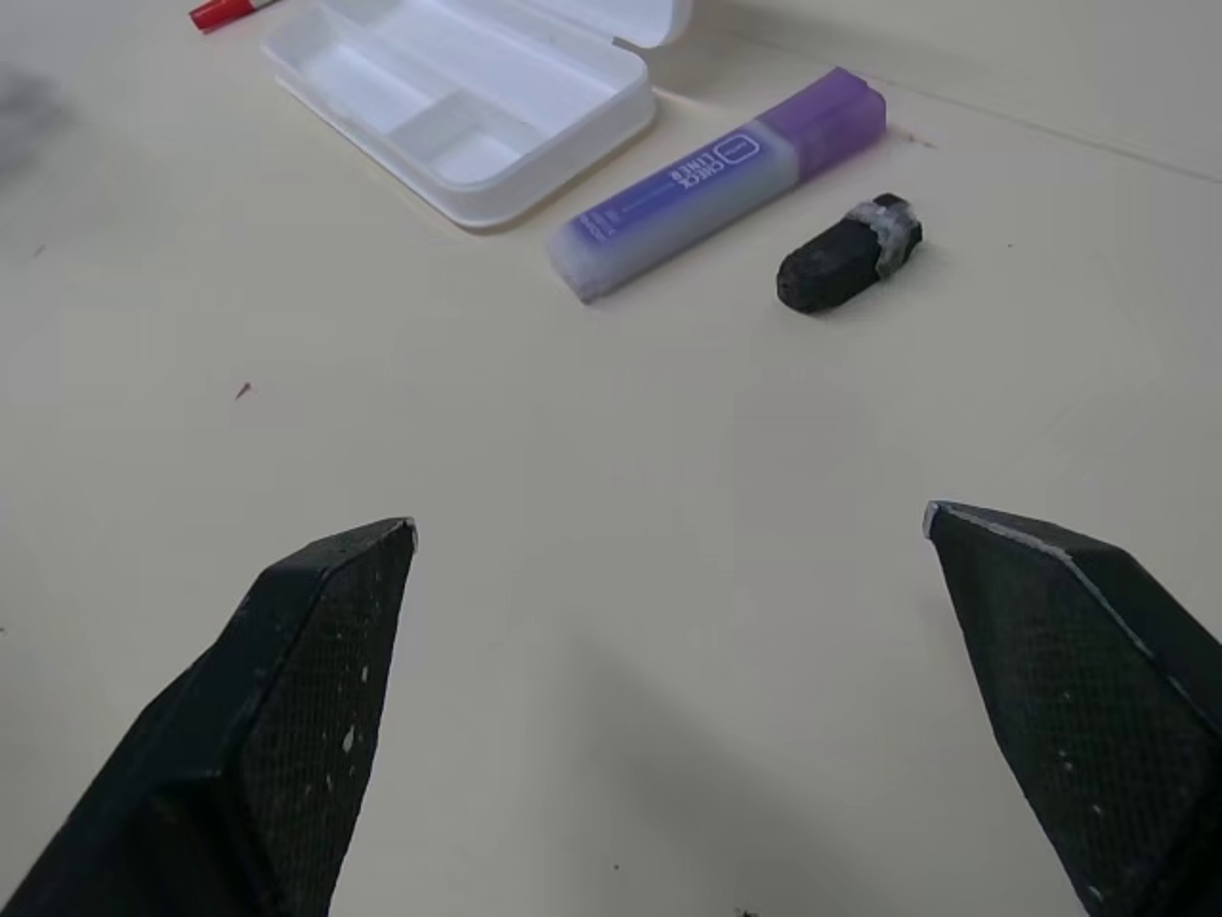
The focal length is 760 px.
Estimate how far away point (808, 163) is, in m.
0.23
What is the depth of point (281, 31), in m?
0.36
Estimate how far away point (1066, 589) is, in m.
0.07
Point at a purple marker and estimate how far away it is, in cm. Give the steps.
Location: (718, 178)
Endpoints: (558, 274), (879, 93)
Size in the image = sqrt((879 - 558)**2 + (274 - 93)**2) = 369 px
True size ~ 11.5 cm
Distance = focal length * true size / size in the image = 760 * 11.5 / 369 = 23.7 cm
